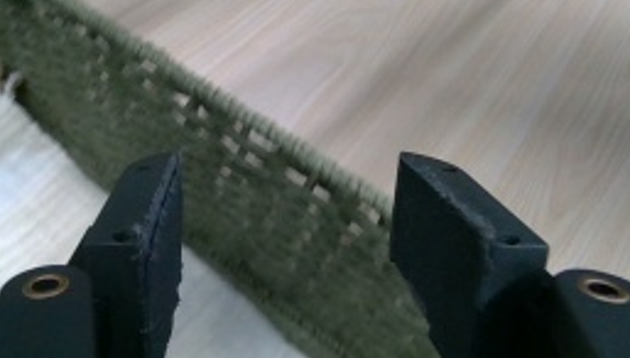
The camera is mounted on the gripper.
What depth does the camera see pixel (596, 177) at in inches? 14 in.
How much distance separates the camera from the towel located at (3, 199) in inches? 9 in.
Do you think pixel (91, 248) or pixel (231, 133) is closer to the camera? Pixel (91, 248).
